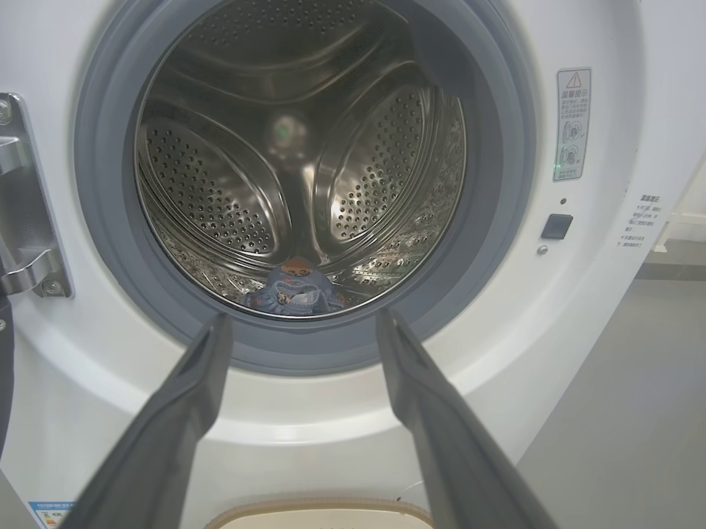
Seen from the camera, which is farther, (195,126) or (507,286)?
(195,126)

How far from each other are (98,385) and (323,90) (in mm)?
454

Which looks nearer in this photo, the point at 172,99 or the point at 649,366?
the point at 172,99

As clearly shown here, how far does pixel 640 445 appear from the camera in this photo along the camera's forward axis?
2.305ft

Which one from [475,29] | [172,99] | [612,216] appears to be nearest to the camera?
[475,29]

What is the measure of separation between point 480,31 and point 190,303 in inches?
11.28

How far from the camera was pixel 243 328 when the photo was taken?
34.3cm

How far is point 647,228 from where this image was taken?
1.025 ft

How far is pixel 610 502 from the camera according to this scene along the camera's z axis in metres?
0.597

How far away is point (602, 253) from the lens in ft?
1.035

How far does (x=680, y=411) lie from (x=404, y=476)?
0.709 m

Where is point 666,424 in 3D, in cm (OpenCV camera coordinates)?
(61.1, 31.3, 75.7)

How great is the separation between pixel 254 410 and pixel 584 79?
38.0 cm

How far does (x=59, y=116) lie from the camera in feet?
0.613

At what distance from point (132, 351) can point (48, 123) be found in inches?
7.12

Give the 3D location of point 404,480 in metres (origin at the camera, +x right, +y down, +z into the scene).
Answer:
(0.059, 0.254, 0.440)

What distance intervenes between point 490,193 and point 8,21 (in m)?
0.321

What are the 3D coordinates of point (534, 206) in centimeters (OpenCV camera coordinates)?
(14.0, -4.6, 29.9)

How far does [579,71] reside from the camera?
9.77 inches

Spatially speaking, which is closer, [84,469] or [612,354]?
[84,469]

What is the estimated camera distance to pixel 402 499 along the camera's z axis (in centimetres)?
46.4

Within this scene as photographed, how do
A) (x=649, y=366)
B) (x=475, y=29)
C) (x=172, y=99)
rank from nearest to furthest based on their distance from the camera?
(x=475, y=29) → (x=172, y=99) → (x=649, y=366)

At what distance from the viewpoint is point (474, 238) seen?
0.316 meters
